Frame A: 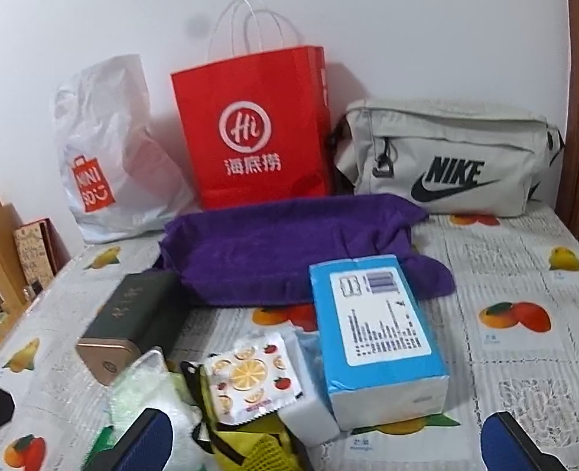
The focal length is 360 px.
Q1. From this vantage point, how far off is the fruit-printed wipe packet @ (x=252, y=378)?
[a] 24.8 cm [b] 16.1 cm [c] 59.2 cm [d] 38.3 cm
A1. a

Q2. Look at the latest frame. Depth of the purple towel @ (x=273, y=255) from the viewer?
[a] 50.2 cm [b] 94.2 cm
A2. a

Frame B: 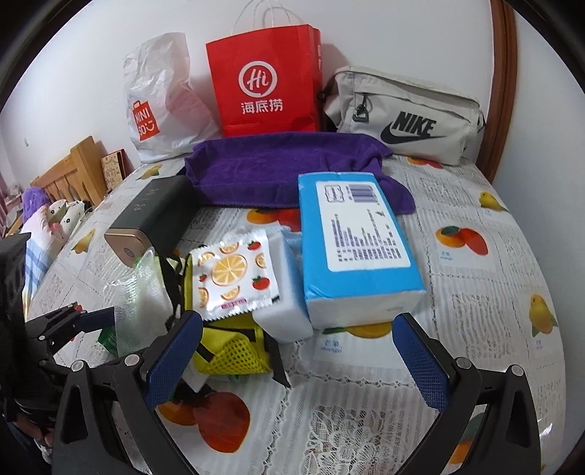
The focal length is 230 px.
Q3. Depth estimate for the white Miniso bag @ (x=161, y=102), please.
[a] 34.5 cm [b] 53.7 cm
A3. a

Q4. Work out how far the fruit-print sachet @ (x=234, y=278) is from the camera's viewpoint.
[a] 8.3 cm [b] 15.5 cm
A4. b

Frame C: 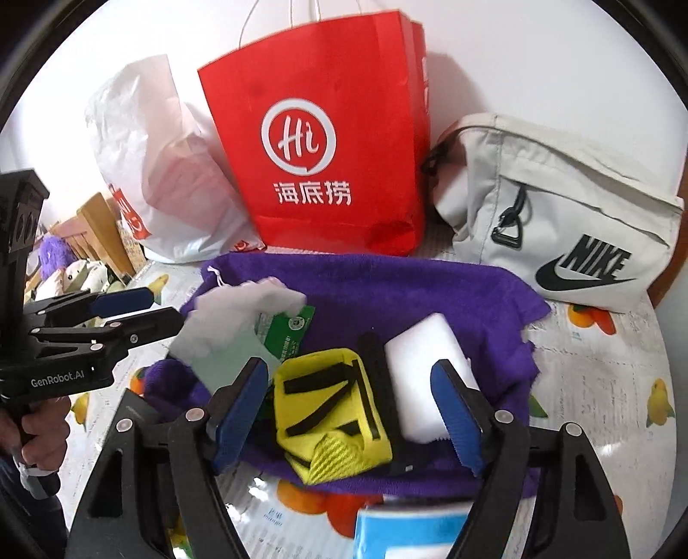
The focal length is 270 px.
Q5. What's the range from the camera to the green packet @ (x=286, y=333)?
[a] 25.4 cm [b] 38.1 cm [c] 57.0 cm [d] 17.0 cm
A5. a

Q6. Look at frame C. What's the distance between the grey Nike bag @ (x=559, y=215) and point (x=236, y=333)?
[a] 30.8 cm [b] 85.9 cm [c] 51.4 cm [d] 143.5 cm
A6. a

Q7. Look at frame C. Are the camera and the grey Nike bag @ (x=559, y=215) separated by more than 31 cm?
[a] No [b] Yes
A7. a

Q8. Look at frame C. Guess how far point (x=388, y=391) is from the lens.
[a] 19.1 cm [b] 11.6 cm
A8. a

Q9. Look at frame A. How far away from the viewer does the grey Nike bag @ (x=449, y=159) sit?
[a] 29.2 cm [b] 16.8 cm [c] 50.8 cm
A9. c

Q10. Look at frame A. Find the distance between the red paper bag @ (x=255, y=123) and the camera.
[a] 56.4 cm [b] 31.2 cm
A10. a

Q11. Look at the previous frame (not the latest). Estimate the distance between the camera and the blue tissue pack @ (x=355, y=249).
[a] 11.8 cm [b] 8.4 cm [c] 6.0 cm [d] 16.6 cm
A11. d

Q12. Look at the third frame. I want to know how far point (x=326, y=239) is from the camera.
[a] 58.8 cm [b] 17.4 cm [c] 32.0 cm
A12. c

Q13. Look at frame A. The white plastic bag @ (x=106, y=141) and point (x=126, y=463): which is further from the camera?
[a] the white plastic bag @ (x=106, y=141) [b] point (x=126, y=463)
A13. a

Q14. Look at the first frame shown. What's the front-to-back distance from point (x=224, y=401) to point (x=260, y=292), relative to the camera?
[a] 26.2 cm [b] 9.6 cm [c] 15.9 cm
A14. c

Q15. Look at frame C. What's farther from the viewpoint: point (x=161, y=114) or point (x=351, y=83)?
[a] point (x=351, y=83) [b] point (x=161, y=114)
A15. b

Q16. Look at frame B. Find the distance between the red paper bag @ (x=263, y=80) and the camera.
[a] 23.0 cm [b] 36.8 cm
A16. b

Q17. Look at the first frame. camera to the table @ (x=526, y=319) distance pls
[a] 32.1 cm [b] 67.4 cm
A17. a

